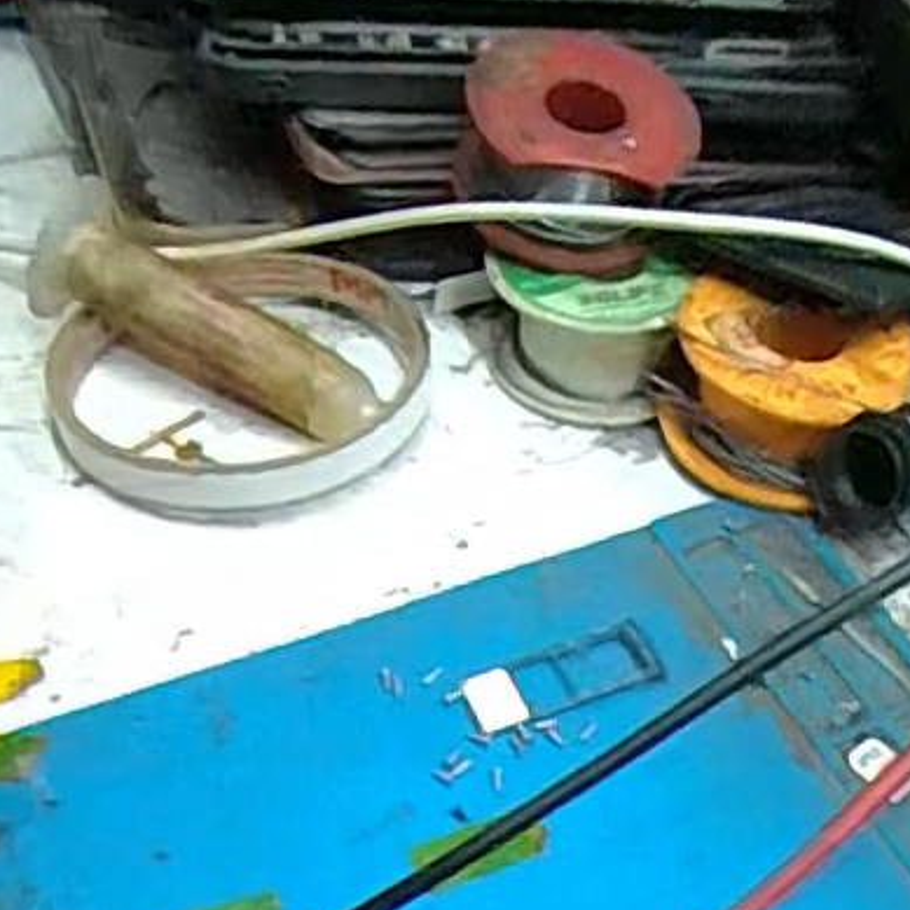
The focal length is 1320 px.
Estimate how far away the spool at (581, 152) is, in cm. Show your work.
Edges: (455, 154), (699, 154)
Real span ≈ 5.7 cm
Span in the image = 699 - 455 = 244 px
Distance from the camera = focal length × real span / span in the image = 1320 × 5.7 / 244 = 30.8 cm
